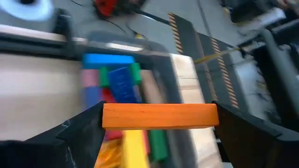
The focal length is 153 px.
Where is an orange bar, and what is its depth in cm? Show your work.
Position in the image: (159, 116)
Edges: (102, 116), (218, 116)
Span in the image = 218 - 102 = 116 px
True span ~ 7.2 cm
Depth = focal length * true span / span in the image = 153 * 7.2 / 116 = 9.5 cm
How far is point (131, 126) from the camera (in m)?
0.09
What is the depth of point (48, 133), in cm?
6.2
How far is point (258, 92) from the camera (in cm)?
303.9
